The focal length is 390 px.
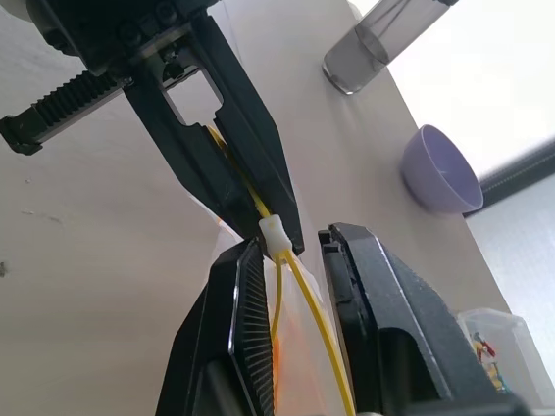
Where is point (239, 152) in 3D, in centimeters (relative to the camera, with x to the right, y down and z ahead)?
(-1.1, -1.7, 11.8)

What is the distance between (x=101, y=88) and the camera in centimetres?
12.2

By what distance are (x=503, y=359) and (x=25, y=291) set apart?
483mm

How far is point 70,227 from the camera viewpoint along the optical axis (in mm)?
198

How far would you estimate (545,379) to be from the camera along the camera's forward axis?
41.9 cm

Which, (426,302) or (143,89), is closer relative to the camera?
(426,302)

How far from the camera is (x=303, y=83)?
0.484 meters

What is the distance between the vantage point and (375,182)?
49.2 centimetres

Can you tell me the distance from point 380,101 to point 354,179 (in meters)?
0.262

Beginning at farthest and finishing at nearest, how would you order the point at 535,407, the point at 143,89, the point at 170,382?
the point at 535,407, the point at 143,89, the point at 170,382

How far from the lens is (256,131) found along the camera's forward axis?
0.118 meters

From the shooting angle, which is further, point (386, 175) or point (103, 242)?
point (386, 175)

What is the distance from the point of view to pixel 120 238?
215mm

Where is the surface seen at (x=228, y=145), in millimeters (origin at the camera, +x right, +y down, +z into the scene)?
(-15, -19, 119)

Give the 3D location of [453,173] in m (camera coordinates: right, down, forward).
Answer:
(0.261, -0.051, 0.584)

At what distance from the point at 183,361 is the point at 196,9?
0.092 m

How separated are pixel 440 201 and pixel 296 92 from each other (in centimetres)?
23.9

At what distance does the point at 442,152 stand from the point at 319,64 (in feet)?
0.747

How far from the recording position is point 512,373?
433 millimetres

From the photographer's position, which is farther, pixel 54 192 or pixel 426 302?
pixel 54 192

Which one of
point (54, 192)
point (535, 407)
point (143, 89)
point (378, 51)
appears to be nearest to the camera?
point (143, 89)

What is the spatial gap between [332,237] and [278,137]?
44 mm

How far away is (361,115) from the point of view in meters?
0.566
